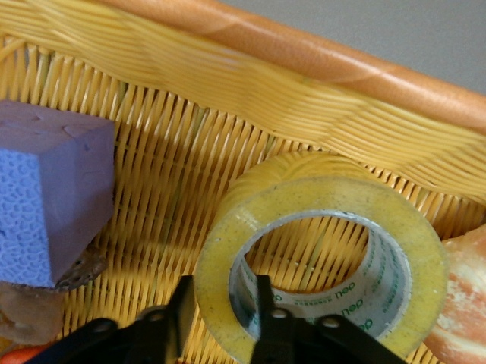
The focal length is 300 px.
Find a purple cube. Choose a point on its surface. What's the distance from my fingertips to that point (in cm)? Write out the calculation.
Where the fingertips would meet: at (225, 290), depth ≈ 16.4 cm
Purple cube: at (46, 189), depth ≈ 10.7 cm
Ahead = object depth - fingertip depth = 10.7 - 16.4 = -5.7 cm
Right of the fingertips ≈ -6.2 cm
Down from the fingertips ≈ -5.7 cm
Distance = √(ahead² + right² + down²) = √((-5.7)² + (-6.2)² + (-5.7)²) = 10.2 cm
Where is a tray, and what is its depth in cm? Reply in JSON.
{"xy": [304, 54], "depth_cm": 7.6}
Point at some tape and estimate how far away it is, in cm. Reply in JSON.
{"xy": [319, 189], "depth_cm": 10.9}
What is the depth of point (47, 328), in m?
0.18
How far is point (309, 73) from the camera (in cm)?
8.1
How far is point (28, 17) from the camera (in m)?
0.11
